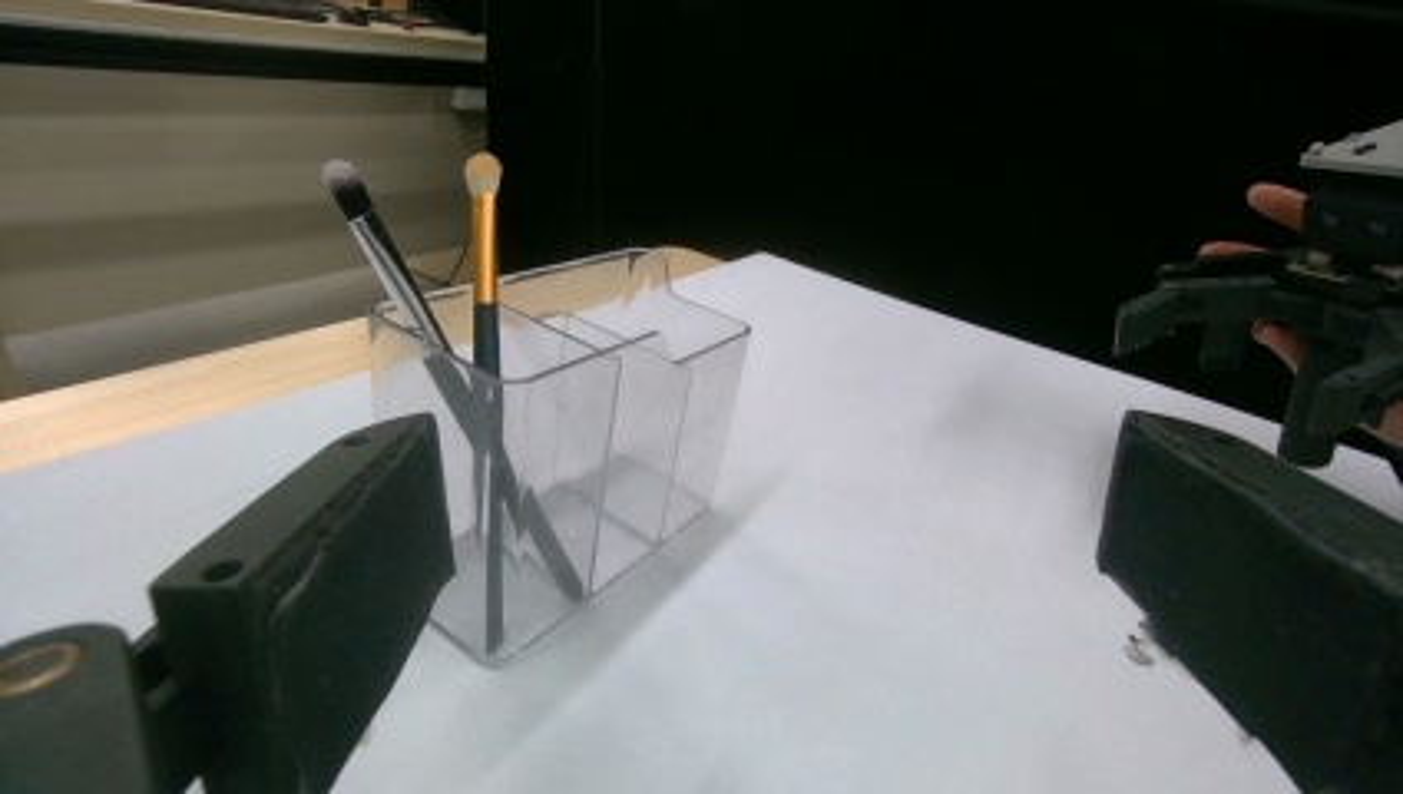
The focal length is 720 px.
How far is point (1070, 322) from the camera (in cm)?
111.8
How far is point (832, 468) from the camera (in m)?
0.362
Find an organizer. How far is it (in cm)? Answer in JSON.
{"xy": [580, 438], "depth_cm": 20.6}
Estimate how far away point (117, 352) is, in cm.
134.9
